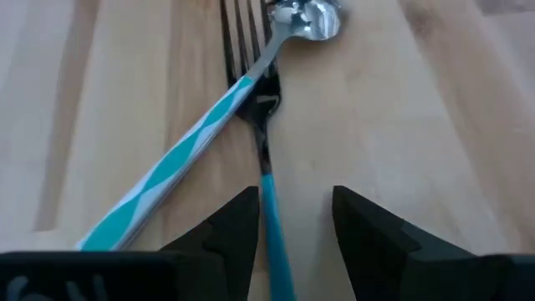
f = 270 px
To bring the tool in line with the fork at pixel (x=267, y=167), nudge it left.
